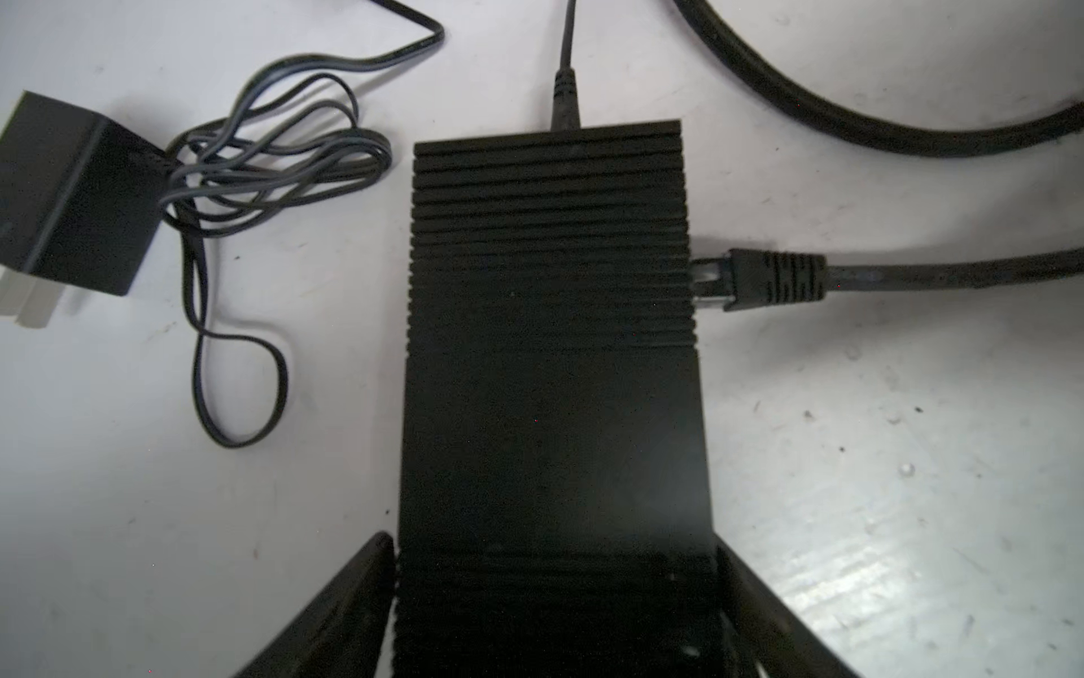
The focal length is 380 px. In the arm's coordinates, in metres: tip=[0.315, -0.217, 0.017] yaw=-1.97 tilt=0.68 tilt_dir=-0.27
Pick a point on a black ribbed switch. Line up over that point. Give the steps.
Black ribbed switch: at (551, 352)
Spot straight below the gripper: (539, 540)
Offset right in the picture ~ 0.006 m
Offset up in the picture ~ 0.043 m
Picture right, in the arm's axes = (cos(yaw), sin(yaw)) = (cos(-1.97), sin(-1.97)) = (-0.389, -0.921)
Picture up, in the arm's axes = (-sin(yaw), cos(yaw)) = (0.921, -0.389)
Move = offset right * picture right + offset up * picture up = 0.006 * (-0.389, -0.921) + 0.043 * (0.921, -0.389) = (0.037, -0.022) m
Goal = tip + move = (0.315, -0.217) + (0.037, -0.022) = (0.352, -0.239) m
Length of the move = sqrt(0.037**2 + (-0.022)**2) = 0.043 m
Lined up before the move (within 0.02 m)? 0.043 >= 0.02, so no
